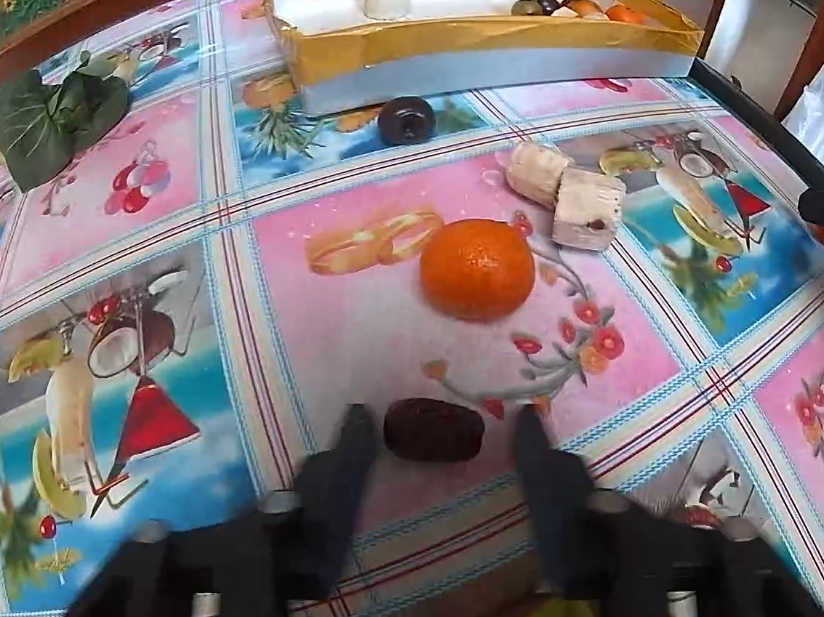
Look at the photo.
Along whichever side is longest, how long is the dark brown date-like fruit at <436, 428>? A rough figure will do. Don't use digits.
one inch
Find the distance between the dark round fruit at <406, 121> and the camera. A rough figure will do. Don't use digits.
eight inches
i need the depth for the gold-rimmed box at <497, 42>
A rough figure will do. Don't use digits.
eight inches
